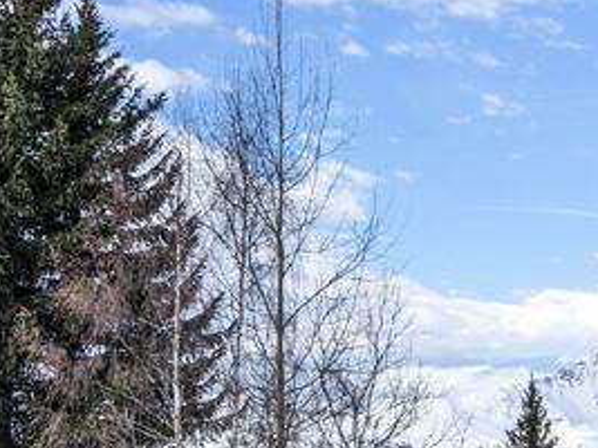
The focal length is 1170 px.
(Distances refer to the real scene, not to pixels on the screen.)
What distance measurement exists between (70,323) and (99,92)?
5.22 metres

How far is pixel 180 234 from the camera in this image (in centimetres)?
2045

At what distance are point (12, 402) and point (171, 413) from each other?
12.9 ft

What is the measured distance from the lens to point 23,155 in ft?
77.2

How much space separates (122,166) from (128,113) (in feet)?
8.11

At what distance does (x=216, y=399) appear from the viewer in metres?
20.1

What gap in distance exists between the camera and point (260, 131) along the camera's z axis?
17.0 meters

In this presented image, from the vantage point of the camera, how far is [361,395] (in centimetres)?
1908

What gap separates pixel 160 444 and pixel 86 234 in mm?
4295

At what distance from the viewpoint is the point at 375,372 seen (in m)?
18.9

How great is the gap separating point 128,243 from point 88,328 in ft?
5.64

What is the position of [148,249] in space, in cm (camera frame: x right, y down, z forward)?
(-259, 47, 2142)

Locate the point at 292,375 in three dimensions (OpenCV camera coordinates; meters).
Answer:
(-0.08, 2.15, 16.74)

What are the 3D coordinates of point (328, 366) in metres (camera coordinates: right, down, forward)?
(0.44, 2.11, 17.38)

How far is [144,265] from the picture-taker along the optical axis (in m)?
21.1

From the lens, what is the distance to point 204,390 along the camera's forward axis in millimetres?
20646

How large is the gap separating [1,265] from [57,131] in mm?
2843

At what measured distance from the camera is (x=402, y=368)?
19.6m
